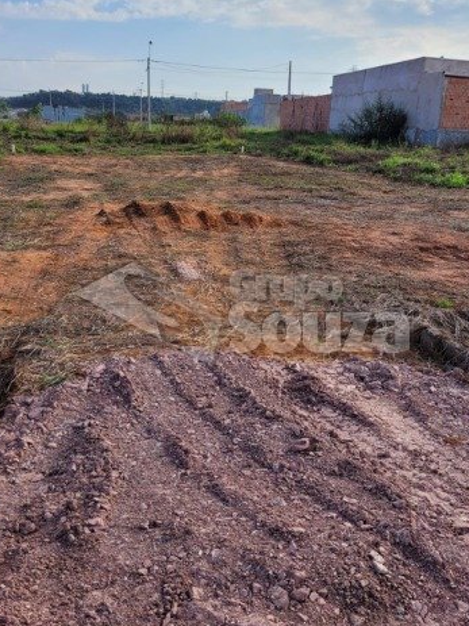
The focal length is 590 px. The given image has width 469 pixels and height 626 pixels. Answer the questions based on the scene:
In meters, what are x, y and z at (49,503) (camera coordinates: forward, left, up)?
(2.50, 0.78, -0.81)

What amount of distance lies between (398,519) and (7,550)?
153 centimetres

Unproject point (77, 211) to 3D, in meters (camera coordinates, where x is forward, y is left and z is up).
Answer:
(9.42, 2.49, 1.61)

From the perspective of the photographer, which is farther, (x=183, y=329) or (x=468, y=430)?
(x=183, y=329)

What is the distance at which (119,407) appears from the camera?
3248 millimetres

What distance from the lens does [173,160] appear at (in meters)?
18.6

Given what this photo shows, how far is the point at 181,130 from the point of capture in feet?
81.1

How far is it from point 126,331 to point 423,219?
661 cm

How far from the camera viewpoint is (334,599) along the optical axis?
6.57 ft

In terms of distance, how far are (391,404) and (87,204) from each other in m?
7.84

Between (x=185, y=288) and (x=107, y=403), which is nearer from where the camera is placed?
(x=107, y=403)

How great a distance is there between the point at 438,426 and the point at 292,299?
240cm

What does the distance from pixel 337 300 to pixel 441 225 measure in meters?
4.55

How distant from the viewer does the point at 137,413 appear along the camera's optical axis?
10.5 feet

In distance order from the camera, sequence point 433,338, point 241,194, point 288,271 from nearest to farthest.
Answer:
1. point 433,338
2. point 288,271
3. point 241,194

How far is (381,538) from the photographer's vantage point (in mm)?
2269

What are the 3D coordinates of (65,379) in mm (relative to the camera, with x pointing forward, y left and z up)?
(3554, 1014, -398)

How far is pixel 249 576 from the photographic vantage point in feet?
6.84

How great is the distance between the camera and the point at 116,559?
2.19 metres

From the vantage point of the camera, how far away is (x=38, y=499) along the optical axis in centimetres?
253

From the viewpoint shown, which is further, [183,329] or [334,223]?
[334,223]

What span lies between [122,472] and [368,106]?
2481 centimetres

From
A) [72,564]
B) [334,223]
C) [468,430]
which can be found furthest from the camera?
[334,223]
